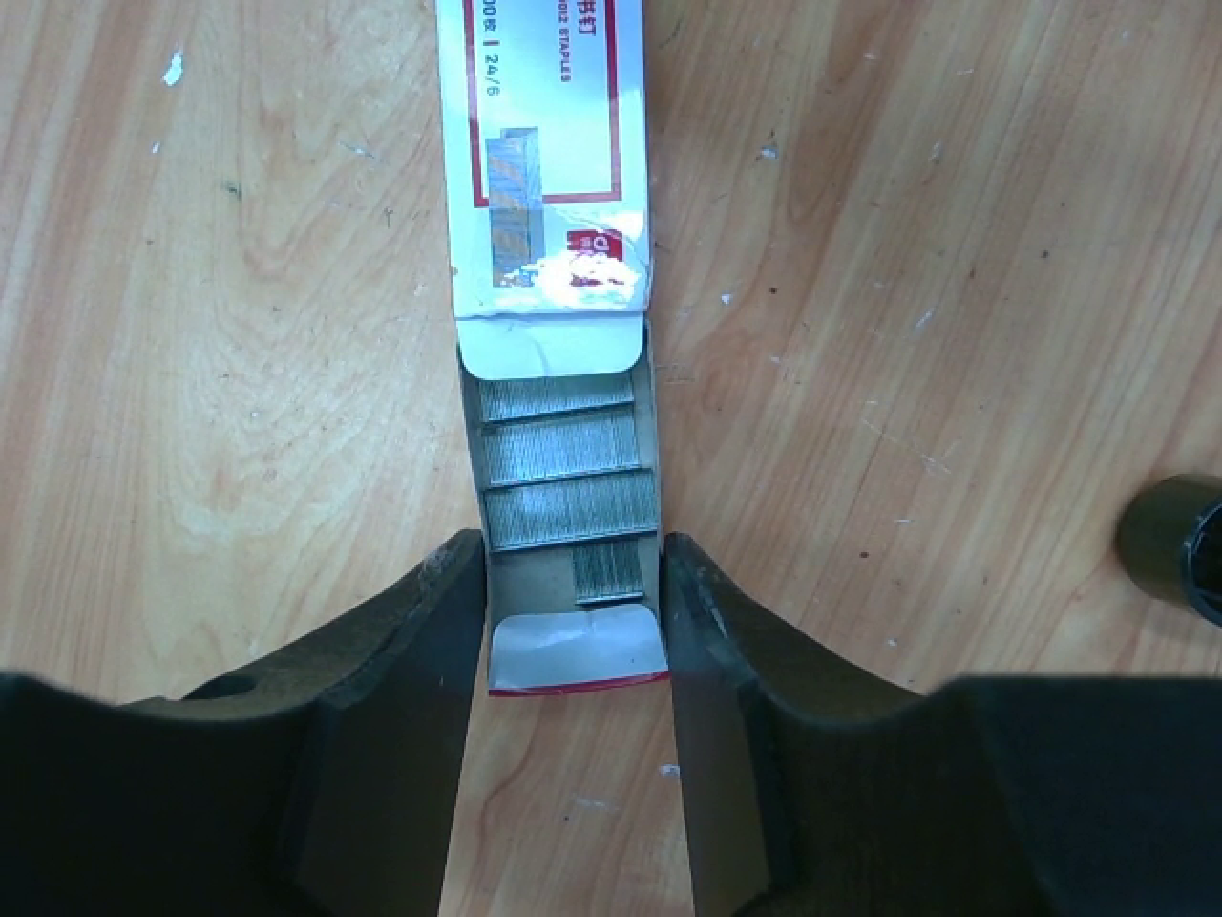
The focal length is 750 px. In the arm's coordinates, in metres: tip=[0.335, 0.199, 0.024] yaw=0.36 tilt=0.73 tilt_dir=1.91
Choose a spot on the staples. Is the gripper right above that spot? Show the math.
Staples: pixel (560, 478)
Where the gripper would land: (573, 548)
Offset right in the picture ≈ -0.003 m
Offset up in the picture ≈ 0.014 m
Picture right, in the arm's axes = (cos(yaw), sin(yaw)) = (cos(0.36), sin(0.36)) = (0.936, 0.352)
Picture up, in the arm's axes = (-sin(yaw), cos(yaw)) = (-0.352, 0.936)
Move = offset right * picture right + offset up * picture up = -0.003 * (0.936, 0.352) + 0.014 * (-0.352, 0.936) = (-0.008, 0.012) m
Target = tip + move = (0.335, 0.199) + (-0.008, 0.012) = (0.327, 0.211) m
Distance to move = sqrt((-0.008)^2 + 0.012^2) = 0.014 m
Lined up (within 0.02 m)? 0.014 < 0.02, so yes
